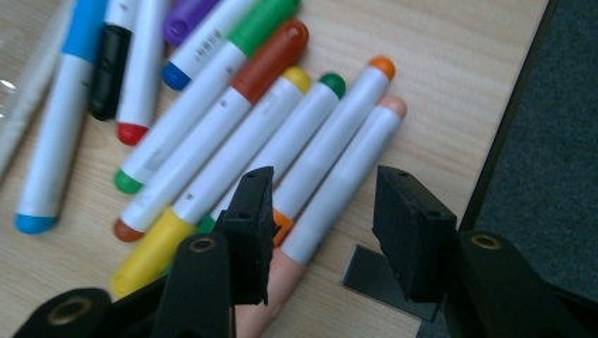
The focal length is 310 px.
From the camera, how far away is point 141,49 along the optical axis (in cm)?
15.4

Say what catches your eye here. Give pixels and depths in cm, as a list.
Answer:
- peach-capped white marker [339, 186]: 14.3 cm

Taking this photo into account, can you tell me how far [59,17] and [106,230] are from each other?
0.121m

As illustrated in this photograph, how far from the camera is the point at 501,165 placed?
0.771 metres

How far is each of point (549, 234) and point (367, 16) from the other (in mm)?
852

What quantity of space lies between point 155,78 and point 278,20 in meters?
0.069

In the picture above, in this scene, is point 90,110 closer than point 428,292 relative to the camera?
No

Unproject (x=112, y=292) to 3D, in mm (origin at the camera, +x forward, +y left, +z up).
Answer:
(154, 94, -63)

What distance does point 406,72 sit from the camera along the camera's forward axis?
159 mm

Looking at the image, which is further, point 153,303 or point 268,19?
point 268,19

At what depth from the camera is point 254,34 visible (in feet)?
0.489

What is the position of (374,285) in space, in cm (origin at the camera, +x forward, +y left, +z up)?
(14.7, -3.6, -5.6)

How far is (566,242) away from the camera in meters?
0.738

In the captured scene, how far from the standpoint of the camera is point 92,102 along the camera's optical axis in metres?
0.151

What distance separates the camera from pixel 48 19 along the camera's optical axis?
17.3 centimetres

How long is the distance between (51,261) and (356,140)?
168 mm

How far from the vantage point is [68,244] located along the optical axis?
0.158 m
